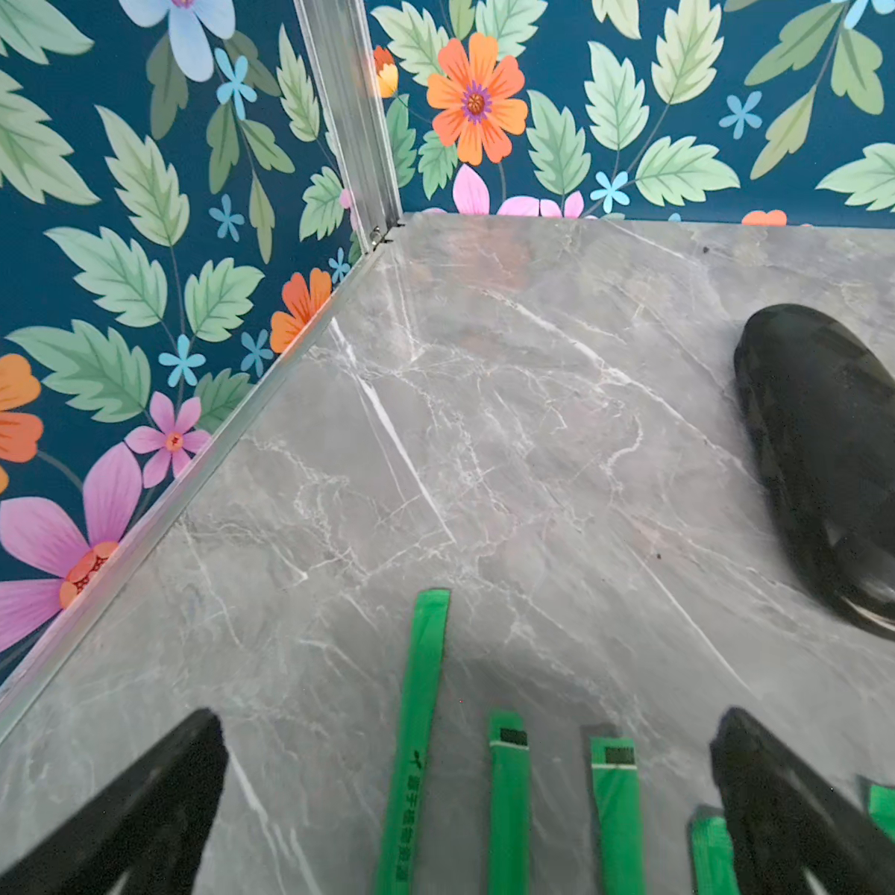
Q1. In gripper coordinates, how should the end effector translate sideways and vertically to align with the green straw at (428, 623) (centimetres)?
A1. left: 2.0 and down: 6.3

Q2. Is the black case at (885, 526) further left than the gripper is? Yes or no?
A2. No

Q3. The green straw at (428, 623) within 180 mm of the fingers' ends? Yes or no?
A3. Yes

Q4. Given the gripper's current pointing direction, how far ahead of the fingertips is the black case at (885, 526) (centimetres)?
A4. 8.0

